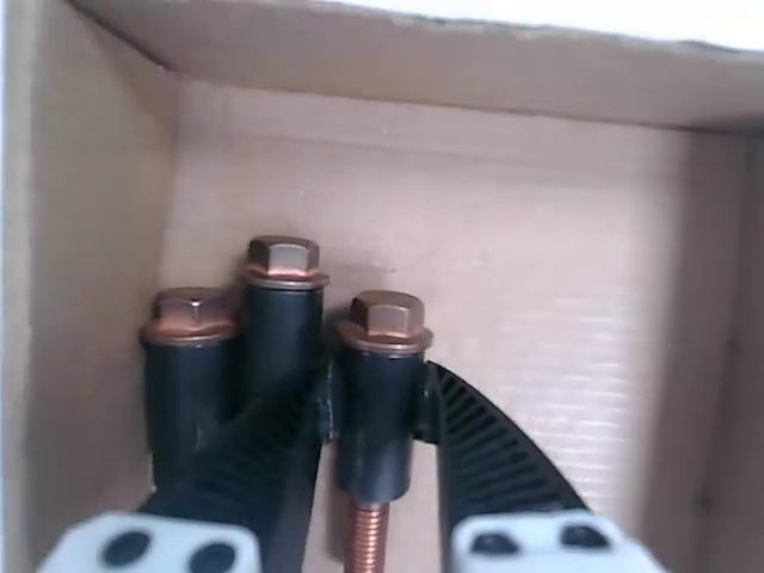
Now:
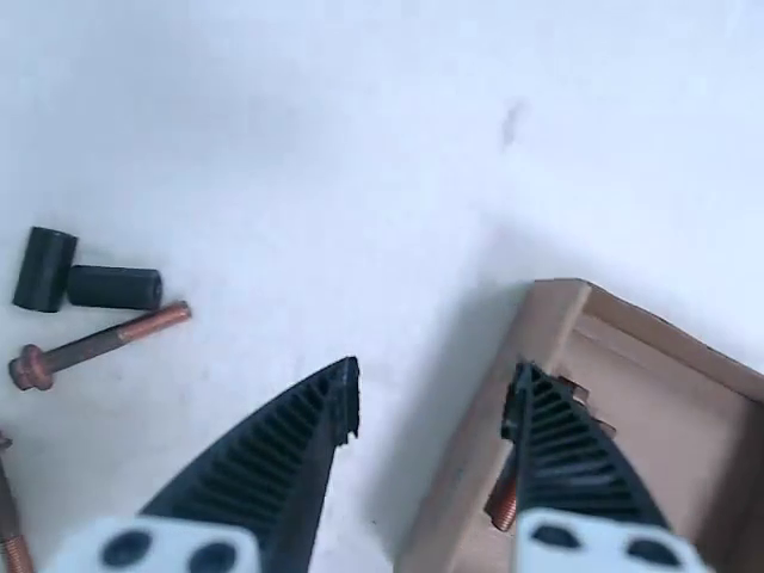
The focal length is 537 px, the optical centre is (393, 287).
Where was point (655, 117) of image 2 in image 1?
out of view
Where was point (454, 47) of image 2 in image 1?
out of view
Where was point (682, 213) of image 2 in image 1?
out of view
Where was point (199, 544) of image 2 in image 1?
on the gripper
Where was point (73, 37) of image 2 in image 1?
out of view
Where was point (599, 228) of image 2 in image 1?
out of view
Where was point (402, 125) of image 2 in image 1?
out of view
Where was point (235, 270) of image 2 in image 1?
out of view
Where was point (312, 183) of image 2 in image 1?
out of view
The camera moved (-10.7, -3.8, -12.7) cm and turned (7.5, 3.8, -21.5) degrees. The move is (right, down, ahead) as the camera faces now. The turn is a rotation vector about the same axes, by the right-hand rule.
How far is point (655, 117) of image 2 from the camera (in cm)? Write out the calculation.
In image 1: out of view, so can't triangulate
Depth ≈ 26.2 cm
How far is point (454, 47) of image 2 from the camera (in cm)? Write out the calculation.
In image 1: out of view, so can't triangulate
Depth ≈ 25.1 cm
